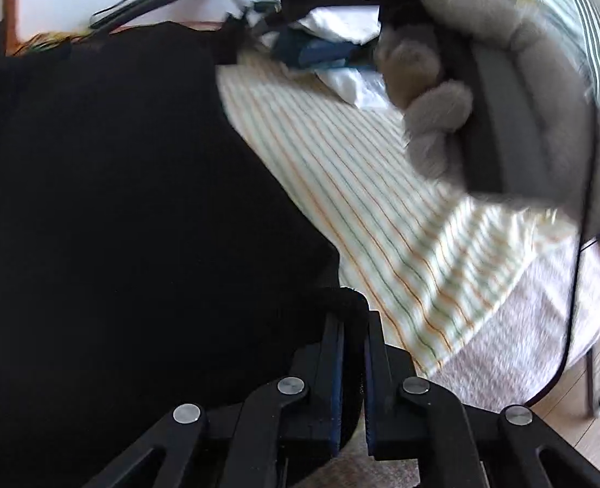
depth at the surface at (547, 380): 14.0 centimetres
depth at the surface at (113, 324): 12.1 centimetres
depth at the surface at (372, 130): 25.9 centimetres
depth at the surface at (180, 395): 11.0 centimetres
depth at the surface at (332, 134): 24.7 centimetres
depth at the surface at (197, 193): 17.4 centimetres
